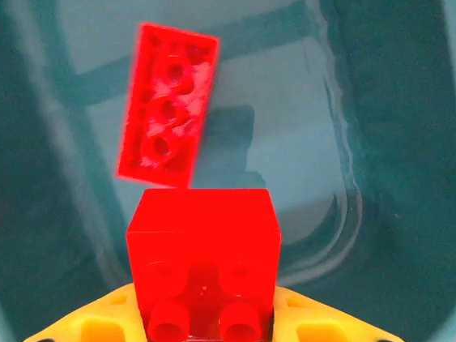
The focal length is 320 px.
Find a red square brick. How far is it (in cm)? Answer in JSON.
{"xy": [204, 253], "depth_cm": 6.5}
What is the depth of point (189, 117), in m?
0.134
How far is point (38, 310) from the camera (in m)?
0.120
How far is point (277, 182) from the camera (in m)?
0.158
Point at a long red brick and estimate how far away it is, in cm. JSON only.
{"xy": [168, 104], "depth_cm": 13.3}
